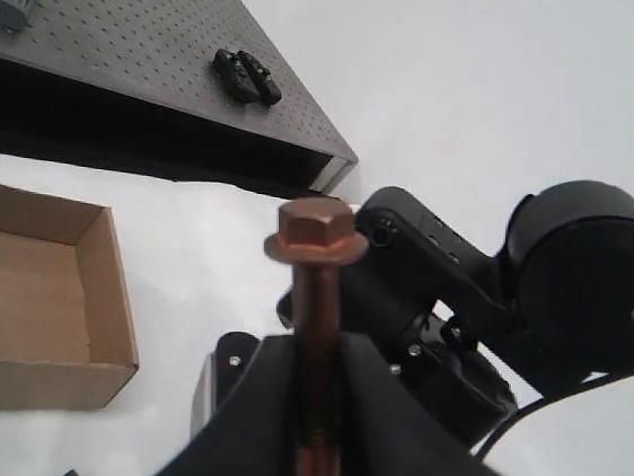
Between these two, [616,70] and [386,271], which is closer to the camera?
[386,271]

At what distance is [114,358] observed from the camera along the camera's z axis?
36.9 cm

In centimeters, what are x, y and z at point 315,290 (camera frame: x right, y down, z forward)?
(0.0, 1.0, 10.1)

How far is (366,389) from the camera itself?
91 mm

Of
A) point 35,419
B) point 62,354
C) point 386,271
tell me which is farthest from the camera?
point 62,354

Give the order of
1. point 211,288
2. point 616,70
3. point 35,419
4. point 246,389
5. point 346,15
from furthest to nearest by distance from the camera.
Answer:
1. point 346,15
2. point 616,70
3. point 211,288
4. point 35,419
5. point 246,389

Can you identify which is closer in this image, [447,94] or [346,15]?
[447,94]

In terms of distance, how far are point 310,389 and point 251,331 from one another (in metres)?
0.428

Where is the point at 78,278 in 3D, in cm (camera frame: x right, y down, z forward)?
(-18.4, 3.1, 43.1)

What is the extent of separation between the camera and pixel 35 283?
0.402m

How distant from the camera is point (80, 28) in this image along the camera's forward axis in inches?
23.08

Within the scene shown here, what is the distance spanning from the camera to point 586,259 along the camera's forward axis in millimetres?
198

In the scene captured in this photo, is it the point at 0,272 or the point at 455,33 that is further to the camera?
the point at 455,33

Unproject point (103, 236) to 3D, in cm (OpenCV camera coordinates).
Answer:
(-16.3, -0.1, 42.4)

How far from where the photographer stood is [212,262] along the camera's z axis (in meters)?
0.559

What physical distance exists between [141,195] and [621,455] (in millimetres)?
610

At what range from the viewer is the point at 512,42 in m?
0.747

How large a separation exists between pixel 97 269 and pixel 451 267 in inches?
11.63

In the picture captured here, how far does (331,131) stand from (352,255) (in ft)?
2.741

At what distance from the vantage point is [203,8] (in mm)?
904

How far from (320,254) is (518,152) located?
70.6 centimetres

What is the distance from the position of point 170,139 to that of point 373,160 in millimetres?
359

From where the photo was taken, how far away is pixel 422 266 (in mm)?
218
